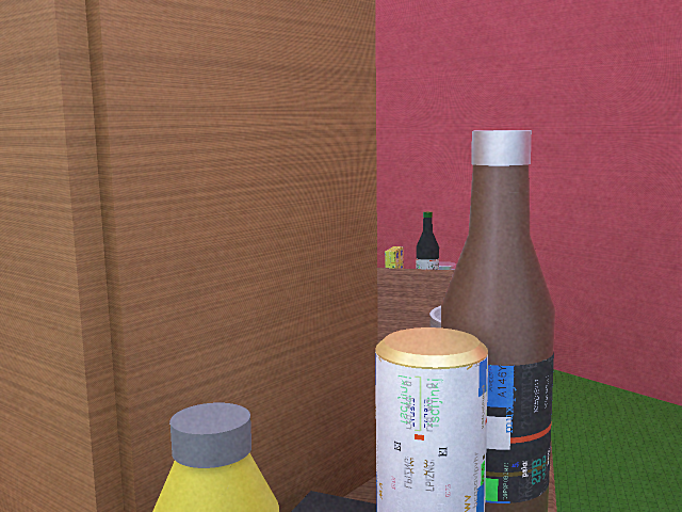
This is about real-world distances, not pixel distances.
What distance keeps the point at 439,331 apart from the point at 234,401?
0.374ft

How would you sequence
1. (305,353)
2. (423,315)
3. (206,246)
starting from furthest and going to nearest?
(423,315) > (305,353) > (206,246)

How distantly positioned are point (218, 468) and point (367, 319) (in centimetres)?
21.4

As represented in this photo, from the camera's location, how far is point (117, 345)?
1.076ft

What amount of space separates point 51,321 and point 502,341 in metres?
0.22

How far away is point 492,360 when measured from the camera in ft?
1.20

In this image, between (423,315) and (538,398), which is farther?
(423,315)

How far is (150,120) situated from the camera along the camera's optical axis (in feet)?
1.06

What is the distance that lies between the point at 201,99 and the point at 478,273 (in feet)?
0.53

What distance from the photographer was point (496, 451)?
37.4 centimetres

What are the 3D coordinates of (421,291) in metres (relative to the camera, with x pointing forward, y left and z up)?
(1.027, -0.114, -0.050)

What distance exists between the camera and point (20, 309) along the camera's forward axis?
350 millimetres

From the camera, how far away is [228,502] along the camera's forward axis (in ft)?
0.86

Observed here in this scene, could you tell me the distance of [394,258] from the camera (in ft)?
7.85

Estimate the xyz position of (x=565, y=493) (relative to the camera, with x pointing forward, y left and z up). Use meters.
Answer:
(2.093, -0.646, -0.683)

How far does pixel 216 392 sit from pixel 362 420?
13.5 centimetres

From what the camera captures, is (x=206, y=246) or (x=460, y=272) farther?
(x=460, y=272)

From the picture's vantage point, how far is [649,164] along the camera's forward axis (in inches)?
105.88

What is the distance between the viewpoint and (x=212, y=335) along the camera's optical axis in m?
0.36

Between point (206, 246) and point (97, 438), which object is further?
point (206, 246)

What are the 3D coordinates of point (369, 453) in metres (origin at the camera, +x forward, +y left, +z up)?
(0.485, -0.019, -0.132)

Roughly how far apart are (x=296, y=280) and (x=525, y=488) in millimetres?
165

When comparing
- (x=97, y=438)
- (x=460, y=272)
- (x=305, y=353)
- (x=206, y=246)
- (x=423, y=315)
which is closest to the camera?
(x=97, y=438)
